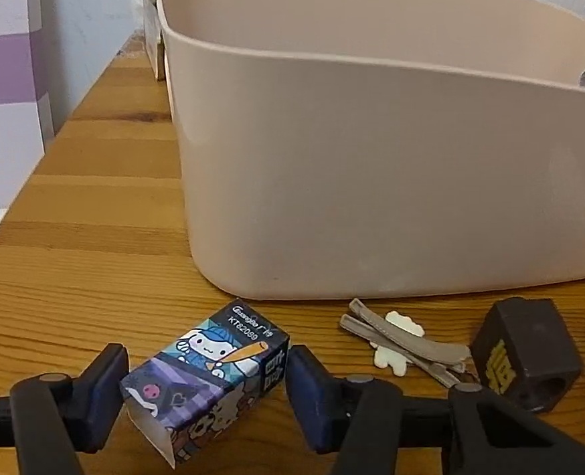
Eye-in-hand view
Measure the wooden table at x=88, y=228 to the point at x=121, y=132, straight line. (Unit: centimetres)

11.0

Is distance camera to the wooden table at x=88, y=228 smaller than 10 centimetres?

No.

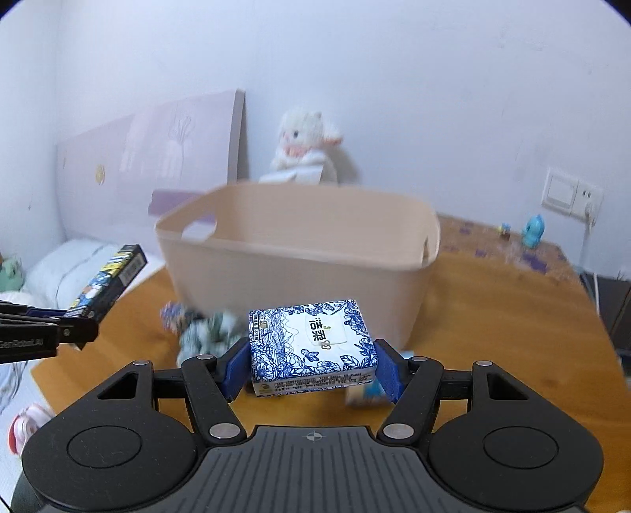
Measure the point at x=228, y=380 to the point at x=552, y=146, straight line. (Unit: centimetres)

74.5

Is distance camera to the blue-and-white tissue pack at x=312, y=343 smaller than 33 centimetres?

Yes.

